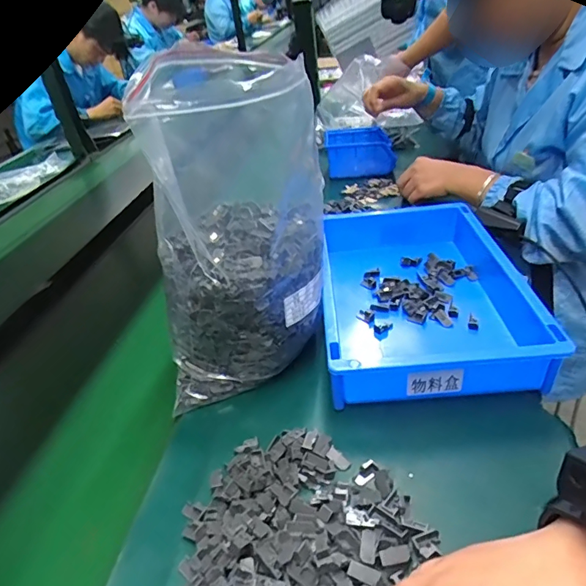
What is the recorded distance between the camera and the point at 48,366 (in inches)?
24.74

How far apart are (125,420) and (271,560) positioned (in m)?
0.227

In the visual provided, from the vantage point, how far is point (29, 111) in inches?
70.16

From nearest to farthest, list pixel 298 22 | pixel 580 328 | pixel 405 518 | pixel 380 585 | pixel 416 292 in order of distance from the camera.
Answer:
1. pixel 380 585
2. pixel 405 518
3. pixel 416 292
4. pixel 580 328
5. pixel 298 22

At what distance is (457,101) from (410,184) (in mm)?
285

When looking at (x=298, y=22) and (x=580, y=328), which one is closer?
(x=580, y=328)

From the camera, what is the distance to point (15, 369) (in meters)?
0.617

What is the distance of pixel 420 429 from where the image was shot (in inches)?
17.02

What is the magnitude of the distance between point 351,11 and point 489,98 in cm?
71.4

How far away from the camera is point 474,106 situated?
0.923 meters

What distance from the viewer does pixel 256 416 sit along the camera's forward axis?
46.3cm

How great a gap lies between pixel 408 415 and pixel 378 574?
0.156 meters

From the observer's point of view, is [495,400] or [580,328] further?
[580,328]

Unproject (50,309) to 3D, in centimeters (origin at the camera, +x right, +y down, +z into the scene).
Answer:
(-35.1, 2.4, 67.4)

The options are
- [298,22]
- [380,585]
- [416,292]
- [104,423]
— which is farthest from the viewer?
[298,22]

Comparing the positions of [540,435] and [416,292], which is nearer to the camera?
[540,435]

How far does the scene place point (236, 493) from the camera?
1.229 feet

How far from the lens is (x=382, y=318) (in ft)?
1.758

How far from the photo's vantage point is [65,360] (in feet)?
2.083

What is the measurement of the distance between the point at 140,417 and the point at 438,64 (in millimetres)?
1127

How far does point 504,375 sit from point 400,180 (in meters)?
0.507

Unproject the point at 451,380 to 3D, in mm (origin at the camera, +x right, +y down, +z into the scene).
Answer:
(145, 80, 425)

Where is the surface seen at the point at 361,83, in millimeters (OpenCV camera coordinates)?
(150, -460, 1024)
